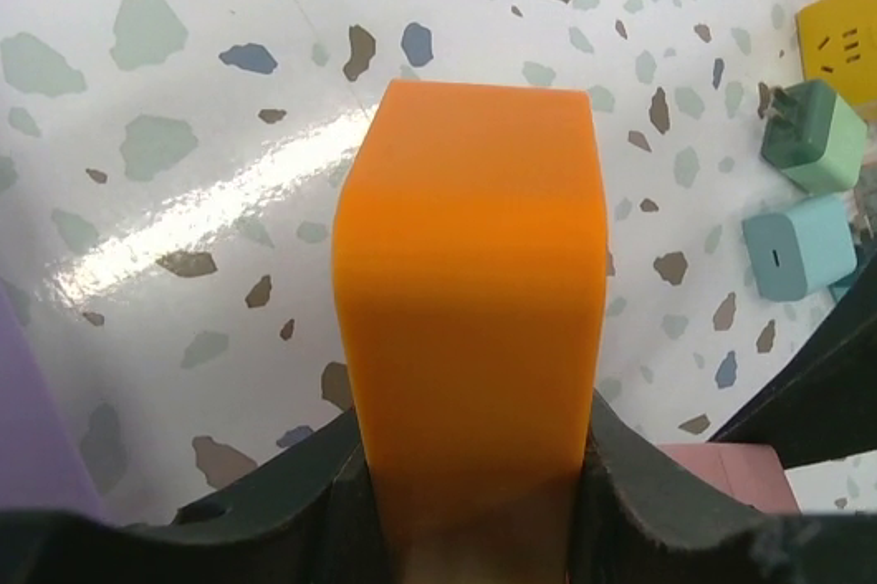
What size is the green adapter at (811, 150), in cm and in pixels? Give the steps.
True span ≈ 5.2 cm
Edges: (802, 191), (828, 85)
Span in pixels = √((828 − 802)² + (191 − 85)²) = 109 px
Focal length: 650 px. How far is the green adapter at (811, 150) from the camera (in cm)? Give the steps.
Depth = focal length × true span / span in pixels = 650 × 5.2 / 109 = 31.0 cm
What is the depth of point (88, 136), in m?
0.171
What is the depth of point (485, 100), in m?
0.097
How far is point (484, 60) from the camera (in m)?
0.238
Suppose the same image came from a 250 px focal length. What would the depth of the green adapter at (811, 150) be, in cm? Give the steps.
Depth = focal length × true span / span in pixels = 250 × 5.2 / 109 = 11.9 cm
